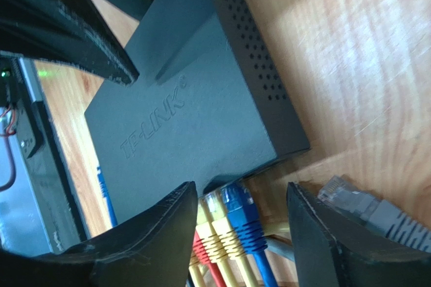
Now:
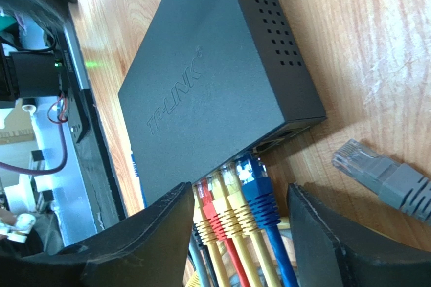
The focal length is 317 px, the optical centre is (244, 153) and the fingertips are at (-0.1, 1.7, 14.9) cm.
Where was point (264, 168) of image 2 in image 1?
[249, 195]
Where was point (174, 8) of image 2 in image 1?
[153, 34]
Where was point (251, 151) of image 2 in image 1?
[238, 180]
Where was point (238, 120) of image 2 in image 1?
[226, 150]
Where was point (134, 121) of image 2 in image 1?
[105, 143]
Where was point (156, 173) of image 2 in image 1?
[130, 196]
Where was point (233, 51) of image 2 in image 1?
[220, 83]
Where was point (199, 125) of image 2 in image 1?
[182, 152]
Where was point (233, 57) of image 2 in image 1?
[220, 90]
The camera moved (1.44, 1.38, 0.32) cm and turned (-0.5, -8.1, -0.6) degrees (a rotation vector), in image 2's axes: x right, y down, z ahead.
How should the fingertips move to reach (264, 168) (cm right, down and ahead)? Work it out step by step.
In image 1: (249, 195)
Lens distortion: small
With the camera's turn undone = (249, 195) rotated by (0.5, 8.1, 0.6) degrees = (294, 193)
Shift in x = 294 - 264 = 30 px
Pixels from centre = 294 - 244 = 50 px
Depth = (focal length * move right - pixels from centre * move ahead) / shift = (317 * 1.44 - 50 * 0.32) / 30 = (456.48 - 16) / 30 = 440.48 / 30 = 14.7 cm
Right of the camera = (x - centre x) * depth / focal length = (264 - 244) * 14.7 / 317 = 0.9 cm
Down from the camera = (y - centre y) * depth / focal length = (168 - 153) * 14.7 / 317 = 0.7 cm
From the fingertips = (right, down, depth) - fingertips = (0.9, 0.7, 14.7) - (-0.1, 1.7, 14.9) = (1.0, -1.0, -0.2) cm
Between the fingers? maybe
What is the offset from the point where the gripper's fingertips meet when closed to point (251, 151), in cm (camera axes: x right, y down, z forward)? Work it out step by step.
In image 1: (238, 180)
Lens distortion: small
With the camera's turn undone = (238, 180) rotated by (0.5, 8.1, 0.6) degrees = (283, 178)
Shift in x = 283 - 251 = 32 px
Pixels from centre = 283 - 244 = 39 px
Depth = (focal length * move right - pixels from centre * move ahead) / shift = (317 * 1.44 - 39 * 0.32) / 32 = (456.48 - 12.48) / 32 = 444 / 32 = 13.9 cm
Right of the camera = (x - centre x) * depth / focal length = (251 - 244) * 13.9 / 317 = 0.3 cm
Down from the camera = (y - centre y) * depth / focal length = (151 - 153) * 13.9 / 317 = -0.1 cm
From the fingertips = (right, down, depth) - fingertips = (0.3, -0.1, 13.9) - (-0.1, 1.7, 14.9) = (0.4, -1.8, -1.0) cm
Between the fingers? no
